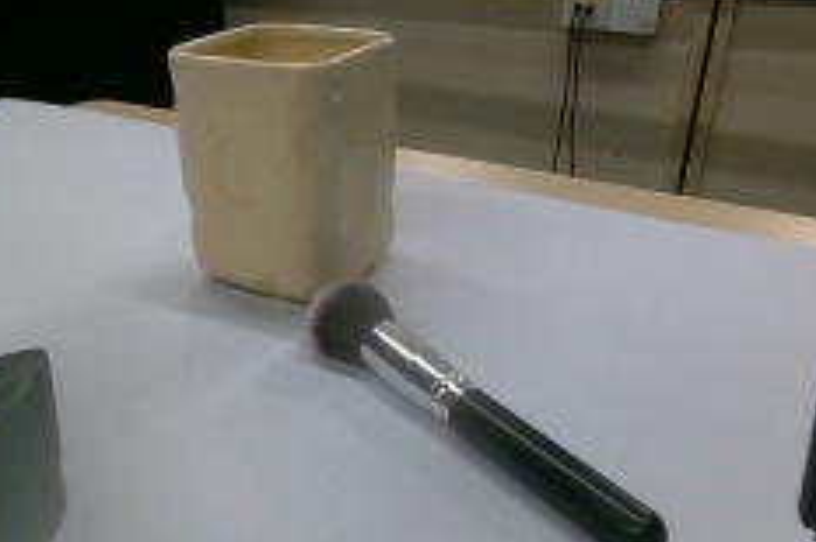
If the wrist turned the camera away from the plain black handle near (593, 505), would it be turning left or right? Left.
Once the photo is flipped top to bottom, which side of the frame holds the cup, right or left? Left.
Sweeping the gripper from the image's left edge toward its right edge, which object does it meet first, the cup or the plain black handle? The cup.
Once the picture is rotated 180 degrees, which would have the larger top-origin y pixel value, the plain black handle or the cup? The cup.
